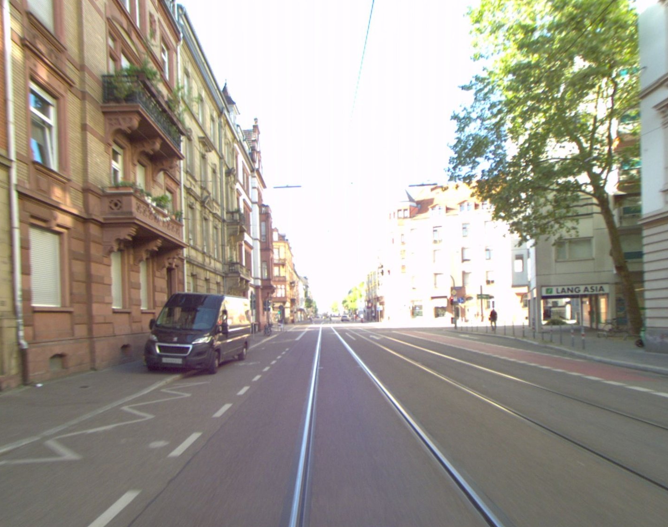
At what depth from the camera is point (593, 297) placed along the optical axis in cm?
3414

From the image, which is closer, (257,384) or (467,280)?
(257,384)

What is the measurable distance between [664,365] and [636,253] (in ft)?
57.5

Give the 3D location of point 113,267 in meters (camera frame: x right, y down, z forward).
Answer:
(-7.56, 0.19, 14.33)

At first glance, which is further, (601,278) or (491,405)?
(601,278)

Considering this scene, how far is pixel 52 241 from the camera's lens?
448 inches

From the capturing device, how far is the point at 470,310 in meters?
61.5

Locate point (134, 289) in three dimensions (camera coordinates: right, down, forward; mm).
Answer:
(-7241, 1014, 15075)

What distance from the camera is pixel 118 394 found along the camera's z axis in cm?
925

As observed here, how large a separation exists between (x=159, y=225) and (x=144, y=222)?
142 cm

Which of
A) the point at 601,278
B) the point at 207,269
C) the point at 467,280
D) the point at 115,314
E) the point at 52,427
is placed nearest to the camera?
the point at 52,427

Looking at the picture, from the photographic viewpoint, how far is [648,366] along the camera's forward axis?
456 inches

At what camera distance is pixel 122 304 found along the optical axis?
1467 centimetres

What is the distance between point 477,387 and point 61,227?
11.3m

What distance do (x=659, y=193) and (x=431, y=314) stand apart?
50059mm

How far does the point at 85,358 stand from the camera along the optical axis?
11.8 meters

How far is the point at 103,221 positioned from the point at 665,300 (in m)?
17.7

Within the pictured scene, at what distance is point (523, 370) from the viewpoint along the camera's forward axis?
11453mm

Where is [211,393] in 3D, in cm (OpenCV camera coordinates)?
(-285, 303, 939)

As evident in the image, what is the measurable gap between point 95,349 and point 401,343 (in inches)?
602

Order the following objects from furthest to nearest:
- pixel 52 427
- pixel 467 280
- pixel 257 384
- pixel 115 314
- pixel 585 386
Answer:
pixel 467 280 → pixel 115 314 → pixel 257 384 → pixel 585 386 → pixel 52 427

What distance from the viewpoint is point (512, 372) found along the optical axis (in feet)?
37.2

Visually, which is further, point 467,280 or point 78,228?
point 467,280
